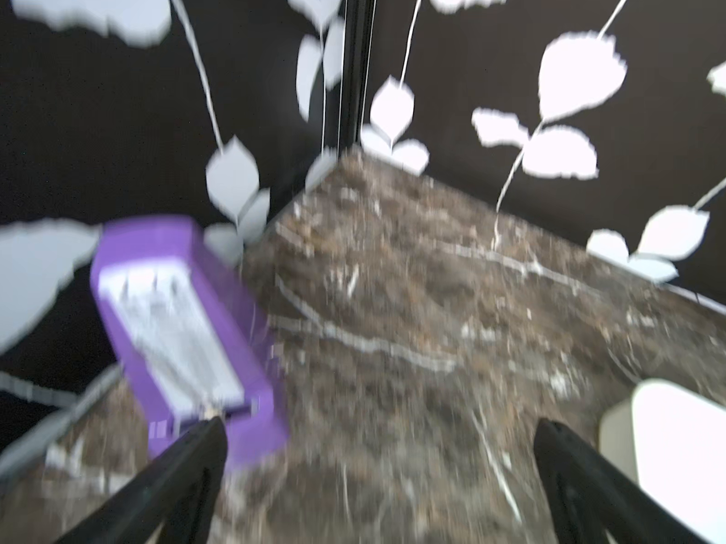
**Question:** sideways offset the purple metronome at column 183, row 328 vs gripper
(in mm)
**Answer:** left by 101

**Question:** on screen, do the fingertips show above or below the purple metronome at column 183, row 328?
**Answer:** below

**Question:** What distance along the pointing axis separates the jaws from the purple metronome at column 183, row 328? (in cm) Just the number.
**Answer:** 6.1

